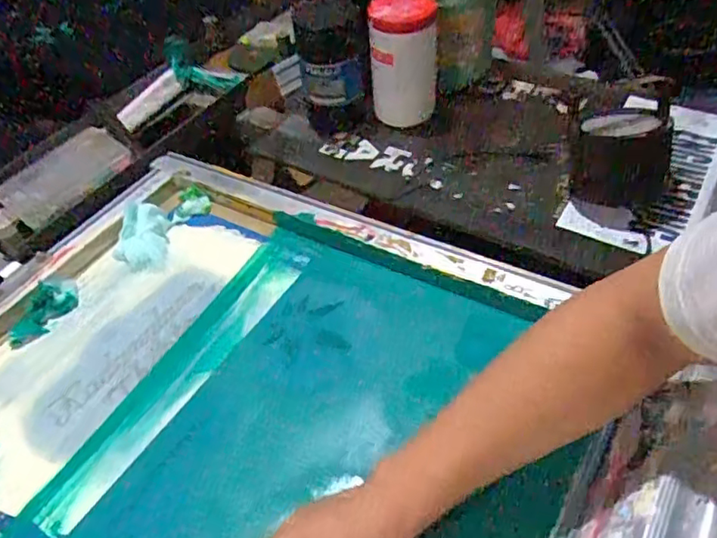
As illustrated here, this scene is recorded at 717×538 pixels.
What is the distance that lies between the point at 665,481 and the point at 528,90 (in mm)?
645

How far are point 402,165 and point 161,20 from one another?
49.8cm

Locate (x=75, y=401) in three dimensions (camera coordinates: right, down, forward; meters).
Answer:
(-0.295, 0.138, 0.613)

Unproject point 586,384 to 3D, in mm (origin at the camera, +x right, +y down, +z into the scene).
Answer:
(168, 86, 435)

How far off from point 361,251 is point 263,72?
485 millimetres

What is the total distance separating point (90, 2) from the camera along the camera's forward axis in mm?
968

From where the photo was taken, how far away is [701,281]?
33.1 cm

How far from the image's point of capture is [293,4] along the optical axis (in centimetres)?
88.9

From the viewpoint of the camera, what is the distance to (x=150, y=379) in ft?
2.038

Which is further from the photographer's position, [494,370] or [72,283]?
[72,283]

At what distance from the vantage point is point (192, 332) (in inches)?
26.24

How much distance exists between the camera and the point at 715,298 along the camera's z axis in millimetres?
324

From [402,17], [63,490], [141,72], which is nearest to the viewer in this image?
[63,490]

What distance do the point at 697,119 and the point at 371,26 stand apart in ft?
1.649

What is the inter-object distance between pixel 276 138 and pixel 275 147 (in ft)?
0.046

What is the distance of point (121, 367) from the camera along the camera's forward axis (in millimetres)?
638

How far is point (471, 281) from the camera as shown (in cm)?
62.1

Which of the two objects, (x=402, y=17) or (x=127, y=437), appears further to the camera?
(x=402, y=17)

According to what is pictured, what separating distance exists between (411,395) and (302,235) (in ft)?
0.825

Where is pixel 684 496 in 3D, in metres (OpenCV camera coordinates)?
(0.223, 0.156, 0.403)

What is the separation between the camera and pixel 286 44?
3.168ft

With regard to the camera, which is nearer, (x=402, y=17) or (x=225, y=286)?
(x=225, y=286)

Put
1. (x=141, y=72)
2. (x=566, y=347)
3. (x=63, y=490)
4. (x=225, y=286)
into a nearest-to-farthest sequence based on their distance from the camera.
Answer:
(x=566, y=347)
(x=63, y=490)
(x=225, y=286)
(x=141, y=72)
